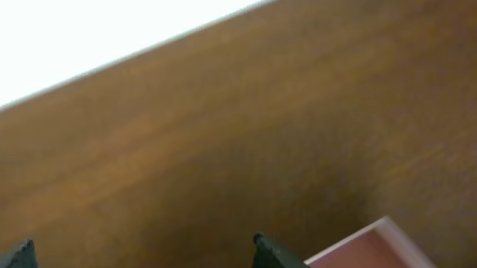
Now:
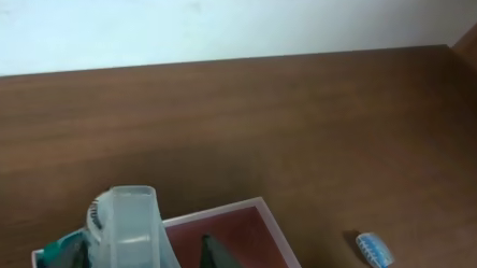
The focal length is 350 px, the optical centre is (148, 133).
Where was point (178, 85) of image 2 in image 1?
[217, 53]
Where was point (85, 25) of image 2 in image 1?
[77, 16]
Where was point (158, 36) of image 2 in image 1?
out of view
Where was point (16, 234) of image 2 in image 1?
out of view
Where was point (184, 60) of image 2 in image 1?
[216, 18]
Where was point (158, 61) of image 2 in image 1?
[184, 30]
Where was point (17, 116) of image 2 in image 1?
[31, 153]
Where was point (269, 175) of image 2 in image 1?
[371, 147]
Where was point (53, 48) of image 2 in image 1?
[49, 57]
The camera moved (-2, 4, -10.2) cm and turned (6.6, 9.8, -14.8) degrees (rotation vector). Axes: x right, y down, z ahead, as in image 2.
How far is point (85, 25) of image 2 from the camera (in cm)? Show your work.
In image 1: (77, 16)
Lens distortion: small
Without the rotation = (77, 16) rotated by (-6.6, -9.8, 14.8) degrees = (44, 33)
Parallax in x = 44 - 85 = -41 px
Pixels from centre = 44 - 148 = -104 px
Depth = (focal length · move right - pixels from centre · move ahead) / parallax = (350 · (-2) - (-104) · (-10.2)) / (-41) = (-700 - 1060.8) / (-41) = -1760.8 / (-41) = 42.9 cm
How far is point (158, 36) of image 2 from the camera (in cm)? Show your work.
In image 1: out of view, so can't triangulate
Depth ≈ 48.2 cm
